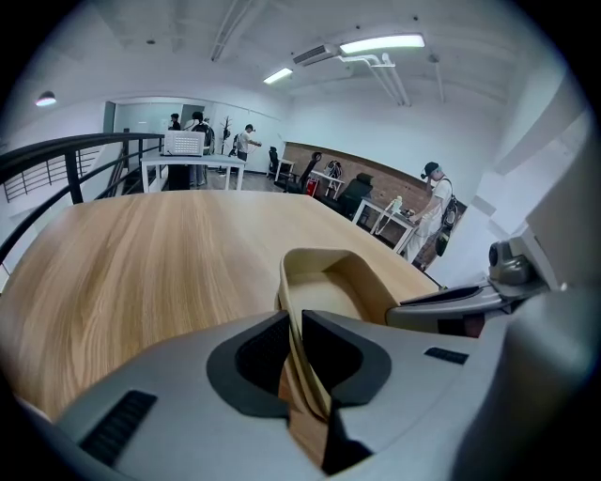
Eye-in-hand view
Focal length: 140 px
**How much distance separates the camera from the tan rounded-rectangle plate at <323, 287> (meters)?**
It's about 0.162 m away.

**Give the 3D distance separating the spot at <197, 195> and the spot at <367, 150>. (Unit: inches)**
Roughly 124.6 in in a straight line.

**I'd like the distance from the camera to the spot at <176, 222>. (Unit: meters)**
Close to 0.285 m.

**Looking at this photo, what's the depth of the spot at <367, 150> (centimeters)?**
Estimated at 240.1 cm.

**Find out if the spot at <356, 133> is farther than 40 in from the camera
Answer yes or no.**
Yes.

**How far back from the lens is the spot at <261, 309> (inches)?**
Close to 7.4 in.

